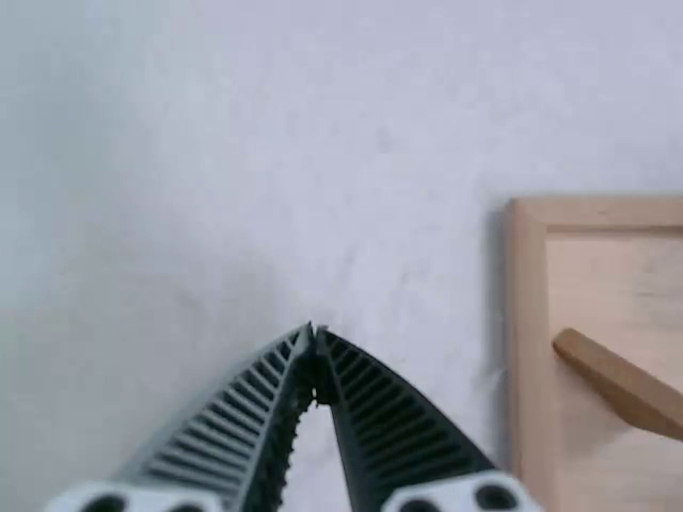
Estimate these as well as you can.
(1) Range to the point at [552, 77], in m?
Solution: The point at [552, 77] sits about 0.165 meters away.
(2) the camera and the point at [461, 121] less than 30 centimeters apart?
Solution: yes
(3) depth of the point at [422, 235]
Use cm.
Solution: Its depth is about 15.6 centimeters.
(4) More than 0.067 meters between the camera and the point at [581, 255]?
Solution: yes
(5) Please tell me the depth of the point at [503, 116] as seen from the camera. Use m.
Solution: 0.162 meters or so.
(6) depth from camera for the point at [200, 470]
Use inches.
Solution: Somewhere near 3.2 inches.
